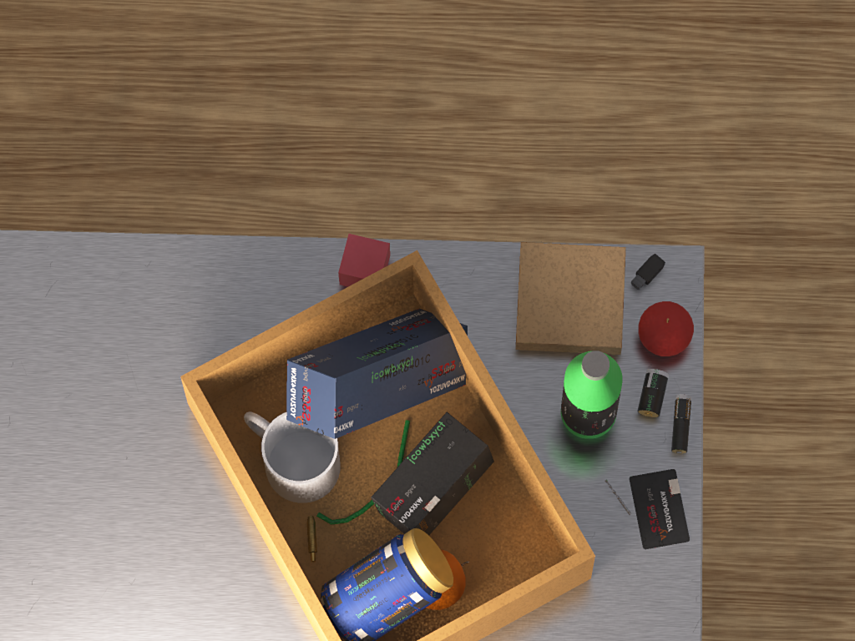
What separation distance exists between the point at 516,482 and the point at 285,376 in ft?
0.953

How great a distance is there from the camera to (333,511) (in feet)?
13.537

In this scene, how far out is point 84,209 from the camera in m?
5.054

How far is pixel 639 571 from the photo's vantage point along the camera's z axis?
410.8 centimetres

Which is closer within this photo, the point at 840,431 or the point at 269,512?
the point at 269,512

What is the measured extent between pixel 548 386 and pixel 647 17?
3.592ft

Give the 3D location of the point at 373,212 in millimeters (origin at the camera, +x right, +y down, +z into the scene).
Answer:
(-74, -149, 5050)

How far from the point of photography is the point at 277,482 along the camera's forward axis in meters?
4.067

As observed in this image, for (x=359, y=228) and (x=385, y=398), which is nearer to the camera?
(x=385, y=398)

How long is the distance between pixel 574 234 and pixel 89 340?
3.435 ft

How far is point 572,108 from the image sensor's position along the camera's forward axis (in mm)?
5091

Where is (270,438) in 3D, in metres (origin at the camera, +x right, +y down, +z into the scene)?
(-0.176, 0.132, 4.090)

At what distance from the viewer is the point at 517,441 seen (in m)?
4.027

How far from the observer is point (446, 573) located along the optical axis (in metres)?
3.995

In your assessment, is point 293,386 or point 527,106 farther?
point 527,106

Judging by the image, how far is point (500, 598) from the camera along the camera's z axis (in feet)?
13.052

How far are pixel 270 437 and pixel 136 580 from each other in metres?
0.222
